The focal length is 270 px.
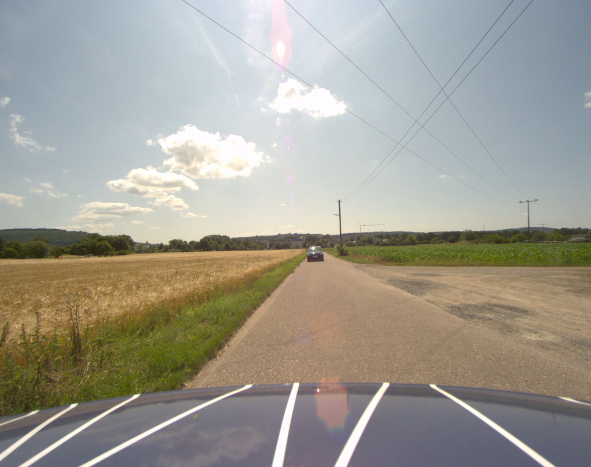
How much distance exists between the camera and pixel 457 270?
53.3ft

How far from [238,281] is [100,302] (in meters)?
4.84

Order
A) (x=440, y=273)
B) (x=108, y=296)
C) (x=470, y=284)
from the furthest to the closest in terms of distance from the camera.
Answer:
(x=440, y=273)
(x=470, y=284)
(x=108, y=296)

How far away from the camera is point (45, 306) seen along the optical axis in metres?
5.76

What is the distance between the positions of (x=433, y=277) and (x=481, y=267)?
579 cm

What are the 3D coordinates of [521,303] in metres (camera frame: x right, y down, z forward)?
(6.58, 2.03, 7.60)

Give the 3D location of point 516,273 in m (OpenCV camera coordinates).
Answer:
(12.05, 2.16, 14.29)

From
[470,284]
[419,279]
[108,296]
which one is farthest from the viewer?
[419,279]

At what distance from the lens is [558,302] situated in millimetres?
7731

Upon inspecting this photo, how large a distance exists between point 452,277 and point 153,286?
13925 millimetres

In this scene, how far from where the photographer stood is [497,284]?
11.1 meters

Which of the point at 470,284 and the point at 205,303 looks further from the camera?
the point at 470,284

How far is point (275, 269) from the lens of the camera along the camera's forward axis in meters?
18.9

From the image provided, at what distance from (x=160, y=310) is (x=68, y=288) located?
15.9 feet

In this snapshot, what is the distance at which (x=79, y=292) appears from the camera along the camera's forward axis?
726cm

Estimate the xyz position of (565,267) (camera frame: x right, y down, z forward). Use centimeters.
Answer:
(1575, 196, 1536)

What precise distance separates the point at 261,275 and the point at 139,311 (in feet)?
30.7

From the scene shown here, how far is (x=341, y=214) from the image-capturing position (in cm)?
3896

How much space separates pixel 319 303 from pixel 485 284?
8.11m

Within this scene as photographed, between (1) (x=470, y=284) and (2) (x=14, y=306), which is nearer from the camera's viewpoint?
(2) (x=14, y=306)

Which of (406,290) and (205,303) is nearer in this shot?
(205,303)

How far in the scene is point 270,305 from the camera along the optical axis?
7.81 metres

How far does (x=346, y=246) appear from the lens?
39056 mm
